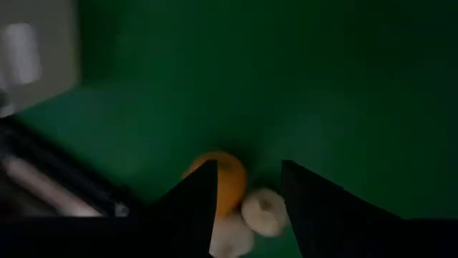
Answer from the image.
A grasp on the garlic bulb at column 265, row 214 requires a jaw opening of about 4.4cm.
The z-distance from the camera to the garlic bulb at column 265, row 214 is 21.9cm.
